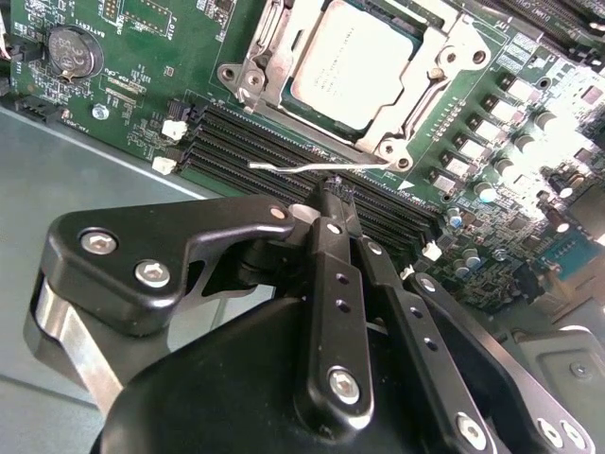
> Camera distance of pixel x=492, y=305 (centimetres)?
24.0 cm
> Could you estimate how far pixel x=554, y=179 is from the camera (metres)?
0.183 m
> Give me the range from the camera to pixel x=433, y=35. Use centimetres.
14.8 cm
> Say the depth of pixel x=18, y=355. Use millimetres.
110 mm
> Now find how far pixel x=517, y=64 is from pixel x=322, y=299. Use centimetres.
14.3 cm
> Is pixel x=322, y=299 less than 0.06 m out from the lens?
nope
